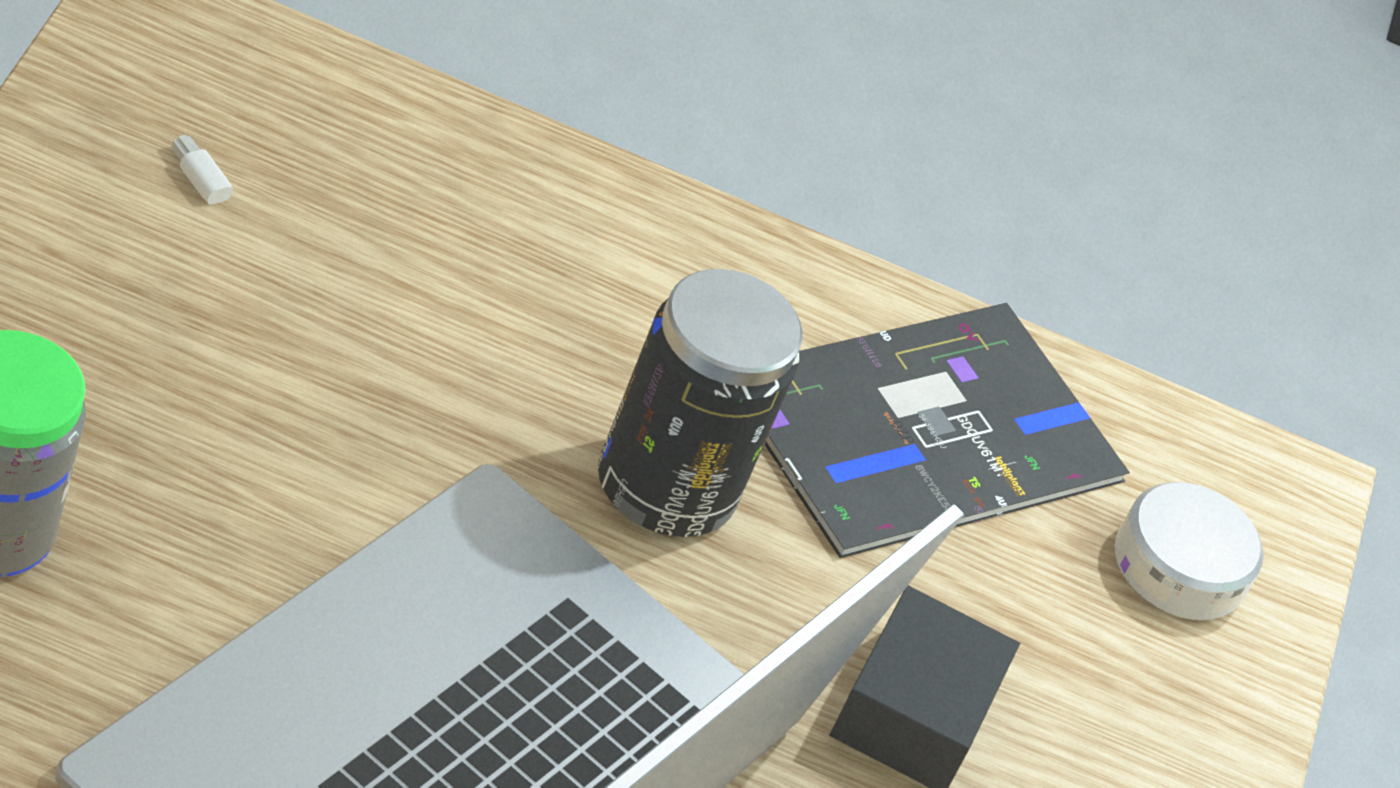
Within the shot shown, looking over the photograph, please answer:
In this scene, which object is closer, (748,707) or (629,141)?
(748,707)

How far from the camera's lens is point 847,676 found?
7.092 feet

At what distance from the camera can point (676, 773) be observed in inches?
73.66

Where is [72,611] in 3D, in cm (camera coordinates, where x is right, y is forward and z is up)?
(-33.6, 203.9, -11.6)

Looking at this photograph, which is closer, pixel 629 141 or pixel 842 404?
pixel 842 404

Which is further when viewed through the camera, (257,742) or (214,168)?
(214,168)

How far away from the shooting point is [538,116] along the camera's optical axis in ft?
7.893

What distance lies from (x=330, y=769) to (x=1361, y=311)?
167.5cm

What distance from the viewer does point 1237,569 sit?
7.404 ft

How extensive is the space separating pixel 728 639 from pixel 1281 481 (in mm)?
416

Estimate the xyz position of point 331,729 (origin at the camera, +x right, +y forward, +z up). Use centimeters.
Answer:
(-19.5, 201.9, -17.8)

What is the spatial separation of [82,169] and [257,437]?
0.728ft

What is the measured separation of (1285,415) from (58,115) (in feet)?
4.549

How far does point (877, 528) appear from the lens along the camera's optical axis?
2233 mm

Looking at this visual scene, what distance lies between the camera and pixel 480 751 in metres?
2.035

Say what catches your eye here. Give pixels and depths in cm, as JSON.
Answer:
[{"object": "jar", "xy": [700, 402], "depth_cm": 210.9}, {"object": "plug", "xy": [202, 171], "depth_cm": 227.0}]

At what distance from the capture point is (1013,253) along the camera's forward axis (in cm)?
337.1

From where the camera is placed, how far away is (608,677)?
6.872 feet
